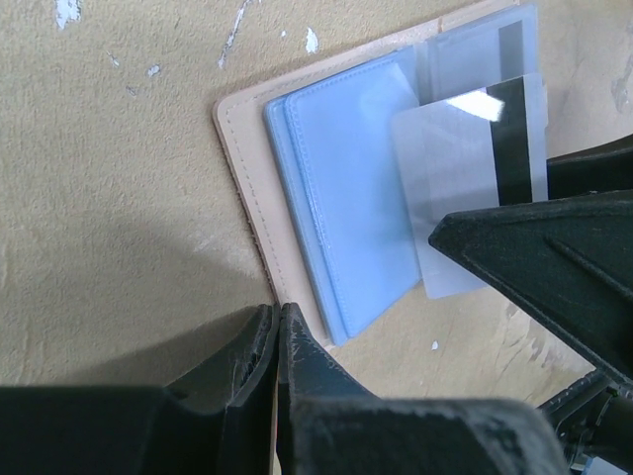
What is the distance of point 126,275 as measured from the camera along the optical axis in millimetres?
117

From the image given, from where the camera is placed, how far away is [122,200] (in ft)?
0.368

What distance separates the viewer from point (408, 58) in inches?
6.40

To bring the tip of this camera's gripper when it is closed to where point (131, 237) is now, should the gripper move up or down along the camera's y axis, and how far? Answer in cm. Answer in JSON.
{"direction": "up", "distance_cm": 2.7}

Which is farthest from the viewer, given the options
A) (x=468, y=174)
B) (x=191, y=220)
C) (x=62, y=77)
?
(x=468, y=174)

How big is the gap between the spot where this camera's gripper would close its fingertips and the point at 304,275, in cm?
1.7

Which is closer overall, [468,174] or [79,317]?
[79,317]

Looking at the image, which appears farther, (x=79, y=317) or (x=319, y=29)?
(x=319, y=29)

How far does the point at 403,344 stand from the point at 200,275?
0.117 m

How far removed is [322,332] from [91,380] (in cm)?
8.3

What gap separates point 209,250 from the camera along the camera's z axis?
0.131 metres

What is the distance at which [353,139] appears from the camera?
0.151 m

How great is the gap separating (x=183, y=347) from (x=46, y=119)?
0.248ft

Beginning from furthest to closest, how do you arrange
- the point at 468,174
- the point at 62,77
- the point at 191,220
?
the point at 468,174 > the point at 191,220 > the point at 62,77

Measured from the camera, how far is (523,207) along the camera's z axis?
13.8 centimetres

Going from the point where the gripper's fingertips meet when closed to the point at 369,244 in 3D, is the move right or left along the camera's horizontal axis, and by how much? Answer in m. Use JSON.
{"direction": "right", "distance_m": 0.033}

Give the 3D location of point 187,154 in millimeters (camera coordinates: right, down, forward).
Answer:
(-37, -24, 120)

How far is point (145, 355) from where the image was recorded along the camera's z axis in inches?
4.97

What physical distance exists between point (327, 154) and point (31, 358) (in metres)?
0.106

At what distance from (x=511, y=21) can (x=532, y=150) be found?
57 mm

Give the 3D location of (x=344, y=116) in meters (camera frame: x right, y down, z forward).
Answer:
(0.010, -0.042, 0.147)

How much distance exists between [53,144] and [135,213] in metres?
0.026

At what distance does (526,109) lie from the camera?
154mm

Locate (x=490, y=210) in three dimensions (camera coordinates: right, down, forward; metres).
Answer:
(0.057, -0.009, 0.143)

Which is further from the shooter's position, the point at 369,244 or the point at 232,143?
the point at 369,244

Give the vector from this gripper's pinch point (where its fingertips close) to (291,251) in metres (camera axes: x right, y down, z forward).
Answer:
(0.004, -0.021, 0.002)

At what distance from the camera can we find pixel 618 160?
16.3 cm
